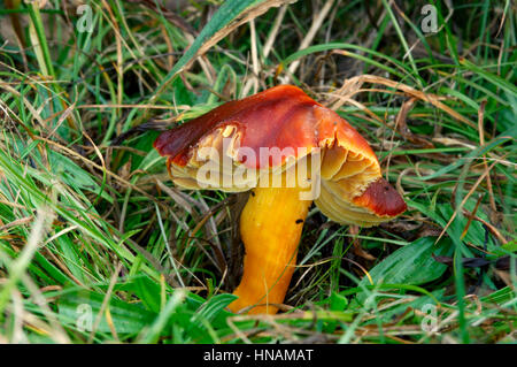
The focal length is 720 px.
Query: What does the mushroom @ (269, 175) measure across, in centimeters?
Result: Around 6.1 centimeters across.
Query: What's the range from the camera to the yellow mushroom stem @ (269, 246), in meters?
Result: 0.209 meters.
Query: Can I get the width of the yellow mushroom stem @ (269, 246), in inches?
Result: 0.6 inches, roughly.
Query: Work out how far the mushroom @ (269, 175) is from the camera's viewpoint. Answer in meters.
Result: The depth is 0.203 meters.
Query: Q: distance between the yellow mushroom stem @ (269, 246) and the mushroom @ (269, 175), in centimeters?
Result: About 2.1 centimeters apart.
